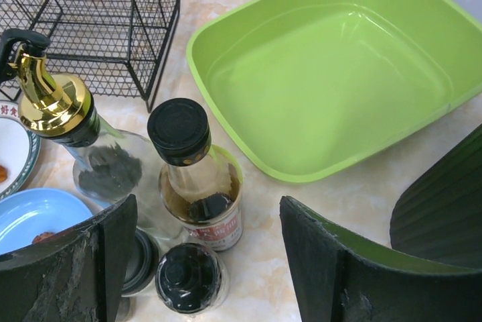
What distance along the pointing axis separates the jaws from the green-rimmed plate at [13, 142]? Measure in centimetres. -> 23.3
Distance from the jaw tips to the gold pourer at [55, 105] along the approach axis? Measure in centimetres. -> 3.1
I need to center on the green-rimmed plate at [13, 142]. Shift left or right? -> left
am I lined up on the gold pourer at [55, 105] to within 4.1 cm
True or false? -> false
